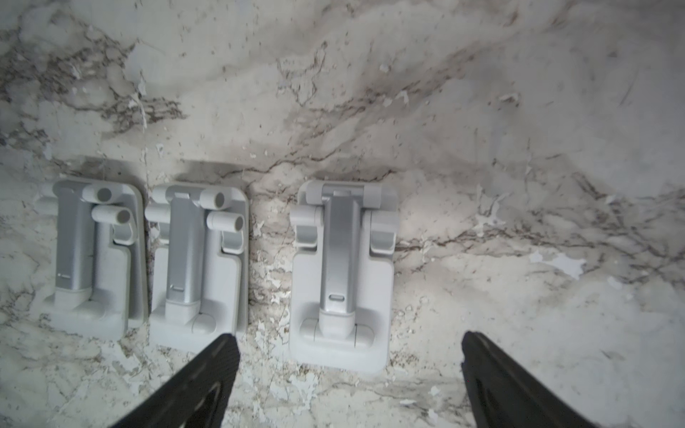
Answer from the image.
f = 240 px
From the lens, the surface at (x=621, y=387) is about 16.0 cm away.
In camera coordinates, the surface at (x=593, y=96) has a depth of 13.6 cm.
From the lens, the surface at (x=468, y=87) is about 14.4 cm away.
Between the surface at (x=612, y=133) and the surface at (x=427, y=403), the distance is 20.5 cm.
